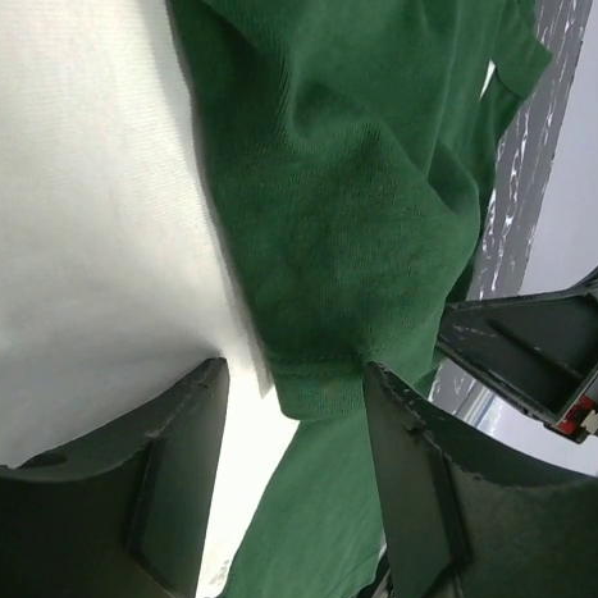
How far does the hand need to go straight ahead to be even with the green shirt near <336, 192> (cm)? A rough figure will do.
3cm ahead.
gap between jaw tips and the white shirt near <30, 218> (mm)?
Approximately 85mm.
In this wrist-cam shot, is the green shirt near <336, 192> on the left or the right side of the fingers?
My answer: right.
